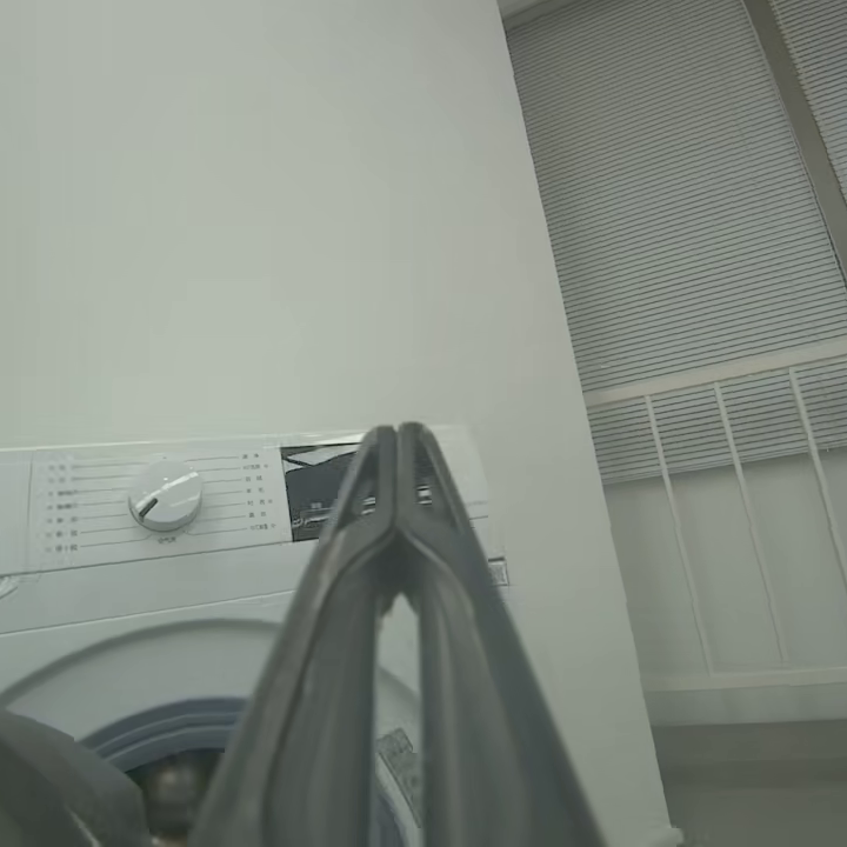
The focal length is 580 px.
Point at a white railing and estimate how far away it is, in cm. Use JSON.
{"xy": [786, 362], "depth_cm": 149.4}
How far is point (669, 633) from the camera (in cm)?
167.8
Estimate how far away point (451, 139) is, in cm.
124.3
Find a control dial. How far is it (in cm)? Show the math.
Location: (169, 484)
Endpoints: (128, 496), (201, 496)
Size in the image = 201 − 128 = 73 px
Real size ≈ 5.4 cm
Distance from the camera = focal length × real size ÷ size in the image = 580 × 5.4 ÷ 73 = 42.9 cm
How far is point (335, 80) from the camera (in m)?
1.093
